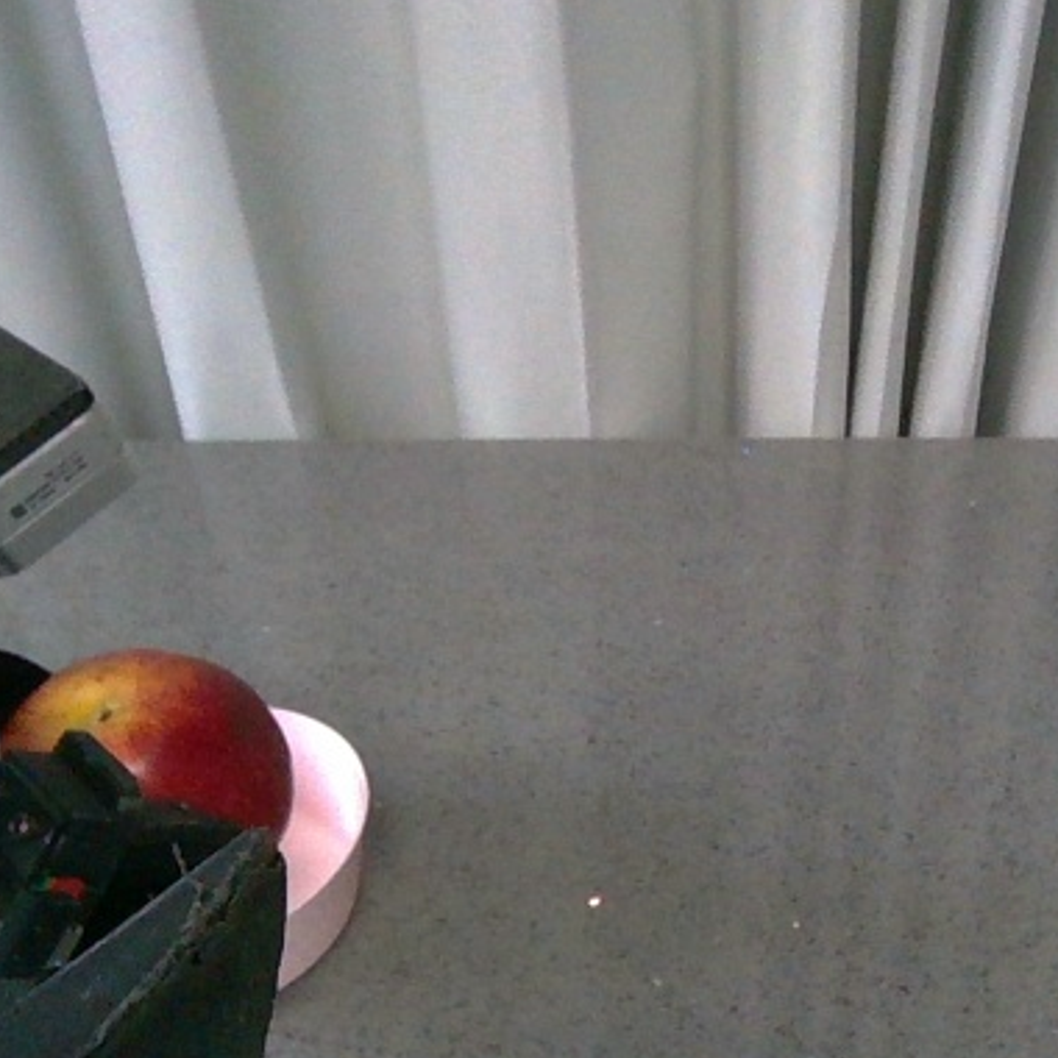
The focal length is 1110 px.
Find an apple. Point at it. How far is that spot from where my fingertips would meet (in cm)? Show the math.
Where the fingertips would meet: pixel (739, 861), depth ~ 10.0 cm
Apple: pixel (196, 736), depth ~ 30.7 cm
Forward = object depth - fingertip depth = 30.7 - 10.0 = 20.7 cm
Right of the fingertips ~ -13.5 cm
Down from the fingertips ~ 1.2 cm
Total distance = sqrt(forward**2 + right**2 + down**2) = sqrt(20.7**2 + (-13.5)**2 + 1.2**2) = 24.7 cm
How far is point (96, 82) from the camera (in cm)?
60.8
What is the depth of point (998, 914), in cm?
39.4
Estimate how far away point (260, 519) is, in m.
0.645
